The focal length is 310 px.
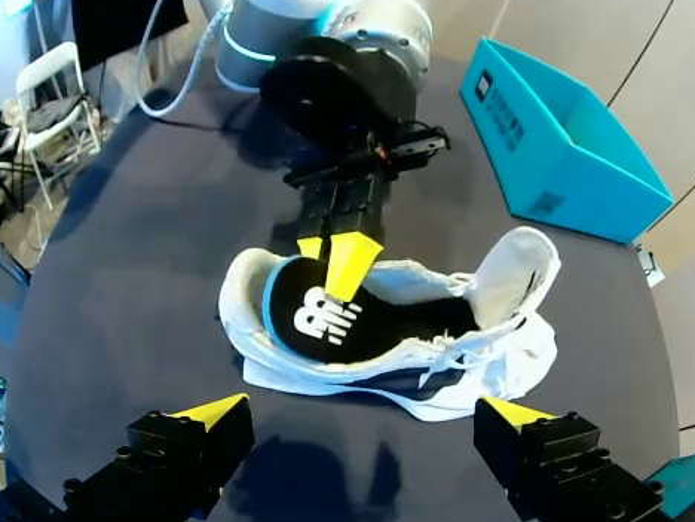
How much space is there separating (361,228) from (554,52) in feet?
6.137

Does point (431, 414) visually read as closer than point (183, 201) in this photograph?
Yes

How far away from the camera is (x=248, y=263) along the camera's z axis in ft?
0.569

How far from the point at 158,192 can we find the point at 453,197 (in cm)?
37.9

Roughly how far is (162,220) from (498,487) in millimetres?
450

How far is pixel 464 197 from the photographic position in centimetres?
39.0

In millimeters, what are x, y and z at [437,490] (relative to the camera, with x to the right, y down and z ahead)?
(75, 195, 207)

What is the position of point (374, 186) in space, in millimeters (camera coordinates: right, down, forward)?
(16, -46, 188)

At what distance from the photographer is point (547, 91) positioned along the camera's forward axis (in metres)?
0.524

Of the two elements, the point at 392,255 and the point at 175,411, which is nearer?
the point at 175,411

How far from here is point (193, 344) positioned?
0.826 ft

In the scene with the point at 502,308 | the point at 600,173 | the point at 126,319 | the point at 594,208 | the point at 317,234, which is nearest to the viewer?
the point at 502,308

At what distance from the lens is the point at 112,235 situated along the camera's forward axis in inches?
11.72

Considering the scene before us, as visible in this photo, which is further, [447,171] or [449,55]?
[449,55]

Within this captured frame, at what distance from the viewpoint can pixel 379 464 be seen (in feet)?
0.713

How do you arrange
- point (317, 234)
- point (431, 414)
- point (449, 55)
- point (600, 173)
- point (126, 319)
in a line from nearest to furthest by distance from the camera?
point (317, 234) < point (431, 414) < point (126, 319) < point (600, 173) < point (449, 55)

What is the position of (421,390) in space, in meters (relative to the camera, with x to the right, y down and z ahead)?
(0.053, 0.093, 0.207)

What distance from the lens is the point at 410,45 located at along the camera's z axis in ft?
0.671

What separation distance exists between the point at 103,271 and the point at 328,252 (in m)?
0.276

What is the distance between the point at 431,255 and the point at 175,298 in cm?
27.0

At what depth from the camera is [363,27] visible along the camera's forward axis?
19.8cm

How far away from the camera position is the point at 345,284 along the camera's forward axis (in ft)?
0.584

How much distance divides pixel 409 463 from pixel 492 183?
38.2cm
